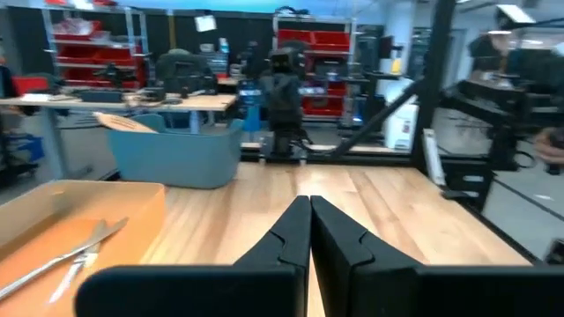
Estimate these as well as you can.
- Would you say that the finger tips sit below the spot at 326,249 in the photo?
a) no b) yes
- a
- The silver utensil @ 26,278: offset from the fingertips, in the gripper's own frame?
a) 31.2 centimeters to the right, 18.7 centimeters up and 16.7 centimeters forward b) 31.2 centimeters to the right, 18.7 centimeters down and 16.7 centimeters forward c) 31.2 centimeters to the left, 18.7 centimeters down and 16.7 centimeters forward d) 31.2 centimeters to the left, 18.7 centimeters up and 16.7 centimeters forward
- c
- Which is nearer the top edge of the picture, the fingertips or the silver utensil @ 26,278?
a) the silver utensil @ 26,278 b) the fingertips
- b
